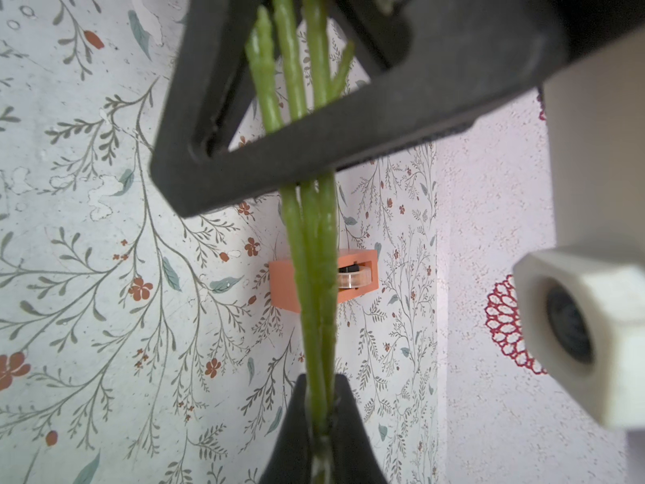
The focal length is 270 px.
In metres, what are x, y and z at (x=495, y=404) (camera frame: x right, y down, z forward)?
(0.337, 0.295, 0.530)

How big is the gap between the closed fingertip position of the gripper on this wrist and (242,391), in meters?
0.203

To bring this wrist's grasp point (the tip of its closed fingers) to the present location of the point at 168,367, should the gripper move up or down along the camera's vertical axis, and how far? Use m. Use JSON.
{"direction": "down", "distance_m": 0.044}

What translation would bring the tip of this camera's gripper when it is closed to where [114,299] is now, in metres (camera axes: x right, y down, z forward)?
(-0.149, -0.011, 0.097)

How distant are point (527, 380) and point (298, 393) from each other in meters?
0.591

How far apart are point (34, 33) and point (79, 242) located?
0.123 meters

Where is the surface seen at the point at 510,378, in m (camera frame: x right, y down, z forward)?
(0.355, 0.240, 0.511)

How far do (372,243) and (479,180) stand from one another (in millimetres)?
298

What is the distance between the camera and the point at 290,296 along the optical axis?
0.845 feet

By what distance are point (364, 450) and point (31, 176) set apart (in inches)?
9.01

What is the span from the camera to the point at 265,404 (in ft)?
0.920

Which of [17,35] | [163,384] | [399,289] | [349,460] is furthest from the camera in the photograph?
[399,289]

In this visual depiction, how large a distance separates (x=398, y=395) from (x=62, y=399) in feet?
1.419

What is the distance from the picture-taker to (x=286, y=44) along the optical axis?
0.061 metres

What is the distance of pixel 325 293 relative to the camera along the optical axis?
0.093 m

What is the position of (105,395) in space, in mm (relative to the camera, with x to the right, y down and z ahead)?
(-152, 100, 190)

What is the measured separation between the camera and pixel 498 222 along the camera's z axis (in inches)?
20.49

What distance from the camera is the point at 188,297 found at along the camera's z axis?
228 mm

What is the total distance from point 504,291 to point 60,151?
2.085ft

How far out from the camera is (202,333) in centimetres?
23.6

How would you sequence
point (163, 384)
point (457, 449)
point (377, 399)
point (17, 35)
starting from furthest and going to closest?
point (457, 449)
point (377, 399)
point (163, 384)
point (17, 35)

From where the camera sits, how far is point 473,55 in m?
0.040

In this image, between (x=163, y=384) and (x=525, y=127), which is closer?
(x=163, y=384)

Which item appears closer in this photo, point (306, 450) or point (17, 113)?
point (306, 450)

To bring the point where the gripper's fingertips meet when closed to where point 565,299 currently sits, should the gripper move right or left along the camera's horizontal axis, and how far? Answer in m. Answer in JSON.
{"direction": "right", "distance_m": 0.058}

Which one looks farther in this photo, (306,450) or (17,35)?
(17,35)

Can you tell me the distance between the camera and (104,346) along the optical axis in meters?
0.190
